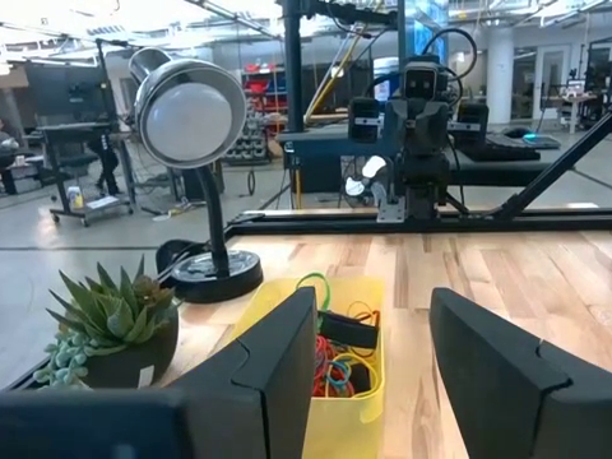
I'm wondering how far the point at (556, 18) is from the point at (35, 27). Answer in meters. Roughly is fine.
=> It comes to 4.2 m.
Which is at less depth: the point at (436, 403) or the point at (35, 27)?
=> Closer: the point at (436, 403)
depth check: the point at (556, 18) vs the point at (286, 408), which is farther
=> The point at (556, 18) is more distant.
